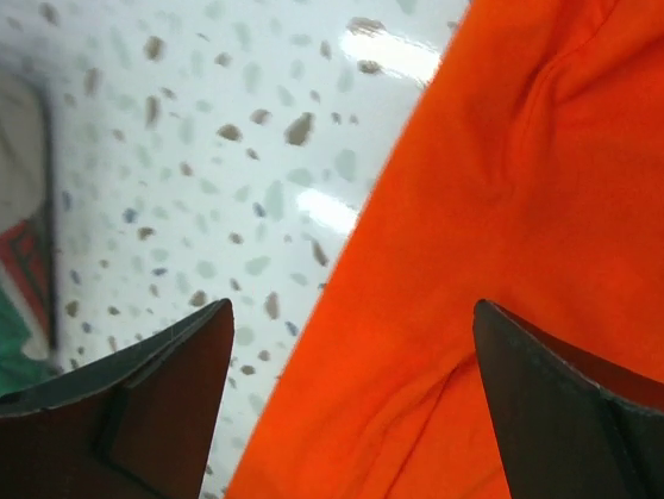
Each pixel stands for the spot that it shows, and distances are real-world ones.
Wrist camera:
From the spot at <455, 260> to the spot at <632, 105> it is 4 inches.
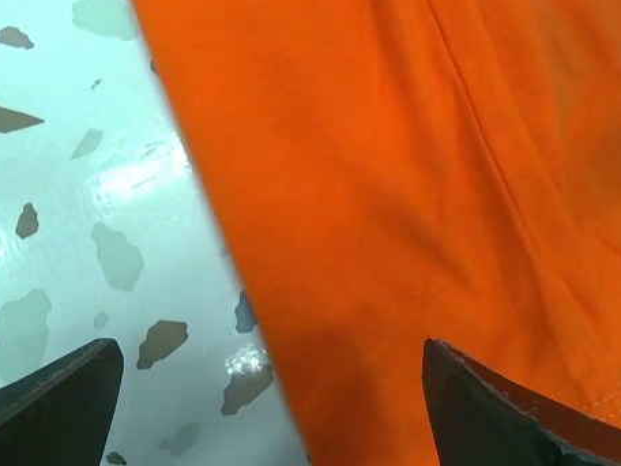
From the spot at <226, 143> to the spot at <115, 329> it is 3 inches.
